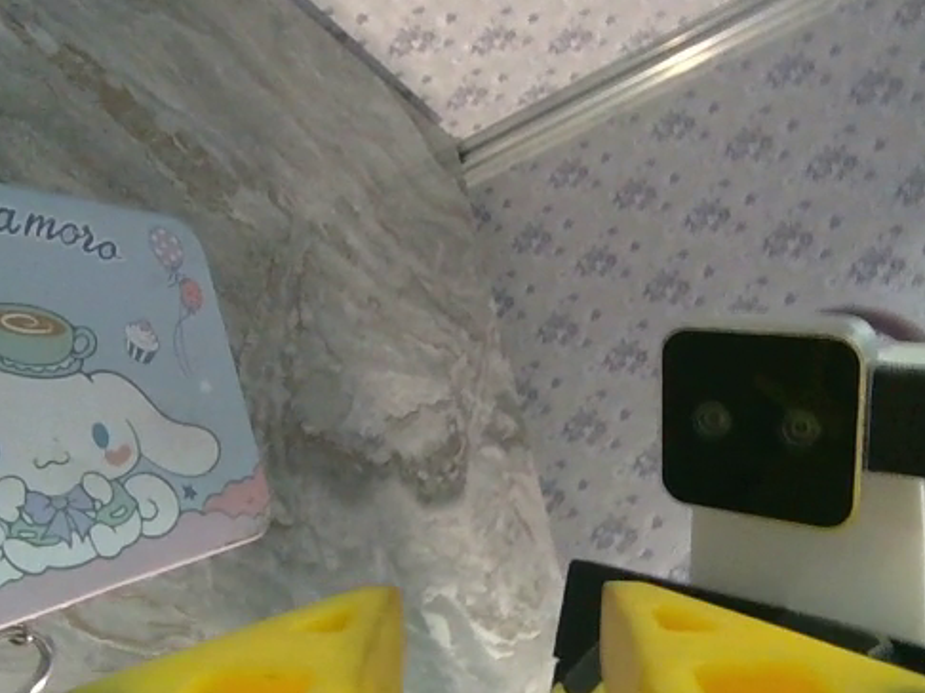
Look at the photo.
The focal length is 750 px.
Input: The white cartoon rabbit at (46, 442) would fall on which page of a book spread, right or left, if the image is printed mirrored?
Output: Right
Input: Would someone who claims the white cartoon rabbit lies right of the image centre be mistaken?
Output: Yes
